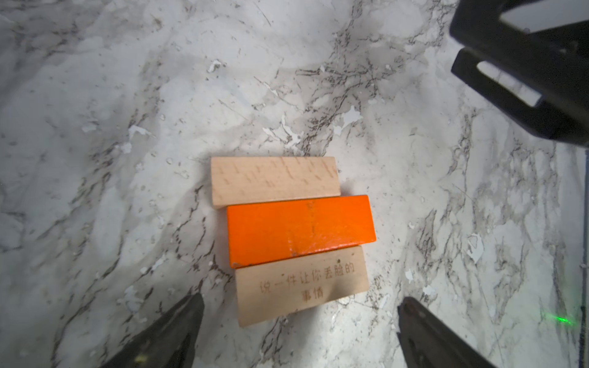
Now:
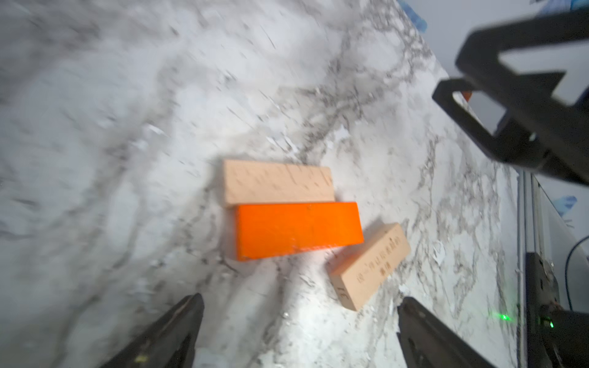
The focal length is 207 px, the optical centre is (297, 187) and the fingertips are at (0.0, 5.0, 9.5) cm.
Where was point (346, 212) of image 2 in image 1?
[354, 207]
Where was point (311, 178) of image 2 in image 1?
[312, 170]
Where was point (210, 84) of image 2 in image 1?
[198, 75]
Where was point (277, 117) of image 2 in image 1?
[275, 104]
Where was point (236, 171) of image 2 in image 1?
[223, 169]
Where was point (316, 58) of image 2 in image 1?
[320, 31]
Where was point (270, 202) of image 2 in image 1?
[262, 201]
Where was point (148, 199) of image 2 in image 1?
[134, 204]
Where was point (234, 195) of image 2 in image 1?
[220, 195]
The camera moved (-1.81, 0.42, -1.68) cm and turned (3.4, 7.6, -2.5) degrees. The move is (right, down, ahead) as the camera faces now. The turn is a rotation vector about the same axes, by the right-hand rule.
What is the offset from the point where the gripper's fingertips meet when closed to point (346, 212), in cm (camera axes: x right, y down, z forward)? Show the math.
Match in image 1: (354, 207)
Lens distortion: small
Without the rotation = (354, 207) rotated by (-3.4, -7.6, 2.5) degrees = (324, 221)
Shift in x = 324 - 346 = -22 px
Pixels from centre = 324 - 297 = 27 px
Depth = (focal length * move right - pixels from centre * move ahead) / shift = (207 * (-1.81) - 27 * (-1.68)) / (-22) = (-374.67 - (-45.36)) / (-22) = -329.31 / (-22) = 15.0 cm
Right of the camera = (x - centre x) * depth / focal length = (346 - 297) * 15.0 / 207 = 3.6 cm
Down from the camera = (y - centre y) * depth / focal length = (212 - 187) * 15.0 / 207 = 1.8 cm
Offset = (right, down, depth) - fingertips = (3.6, 1.8, 15.0) - (0.0, 5.0, 9.5) = (3.6, -3.2, 5.5) cm
Between the fingers? no
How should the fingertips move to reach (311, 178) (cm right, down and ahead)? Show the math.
Match in image 1: (312, 170)
Lens distortion: small
Without the rotation = (312, 170) rotated by (-3.4, -7.6, 2.5) degrees = (285, 182)
Shift in x = 285 - 311 = -26 px
Pixels from centre = 285 - 297 = -12 px
Depth = (focal length * move right - pixels from centre * move ahead) / shift = (207 * (-1.81) - (-12) * (-1.68)) / (-26) = (-374.67 - 20.16) / (-26) = -394.83 / (-26) = 15.2 cm
Right of the camera = (x - centre x) * depth / focal length = (311 - 297) * 15.2 / 207 = 1.0 cm
Down from the camera = (y - centre y) * depth / focal length = (178 - 187) * 15.2 / 207 = -0.7 cm
Offset = (right, down, depth) - fingertips = (1.0, -0.7, 15.2) - (0.0, 5.0, 9.5) = (1.0, -5.7, 5.7) cm
Between the fingers? no
